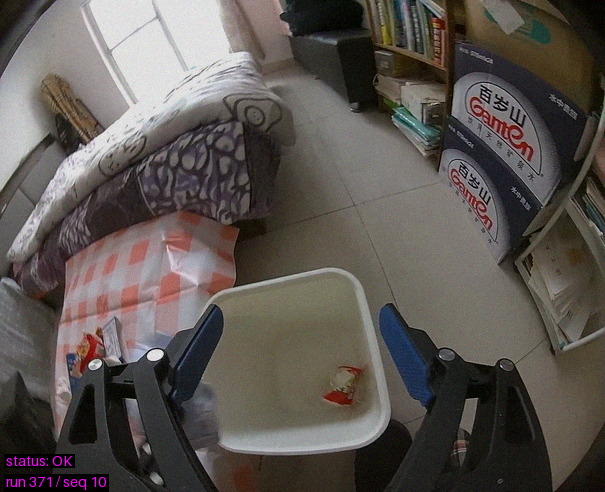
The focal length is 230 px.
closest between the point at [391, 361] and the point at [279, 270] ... point at [391, 361]
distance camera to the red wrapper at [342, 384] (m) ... 0.39
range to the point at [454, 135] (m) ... 0.49
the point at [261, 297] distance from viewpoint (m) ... 0.32
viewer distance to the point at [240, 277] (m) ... 0.64
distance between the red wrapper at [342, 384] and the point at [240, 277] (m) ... 0.40
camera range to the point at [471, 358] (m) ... 0.38
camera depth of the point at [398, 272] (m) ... 0.54
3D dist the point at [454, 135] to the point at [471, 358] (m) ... 0.57
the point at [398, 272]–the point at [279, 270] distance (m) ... 0.31
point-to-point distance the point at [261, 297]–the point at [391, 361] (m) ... 0.33
